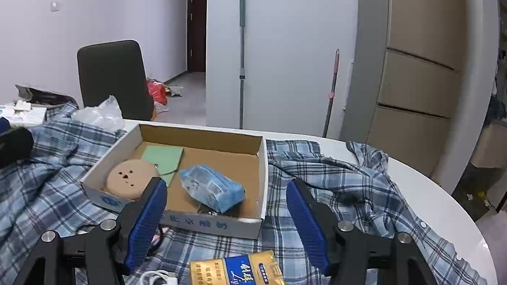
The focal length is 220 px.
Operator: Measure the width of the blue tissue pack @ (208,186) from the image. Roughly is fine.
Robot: 0.04 m
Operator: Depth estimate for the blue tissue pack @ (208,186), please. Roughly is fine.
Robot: 0.25 m
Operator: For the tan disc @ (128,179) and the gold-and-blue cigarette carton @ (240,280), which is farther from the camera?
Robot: the tan disc
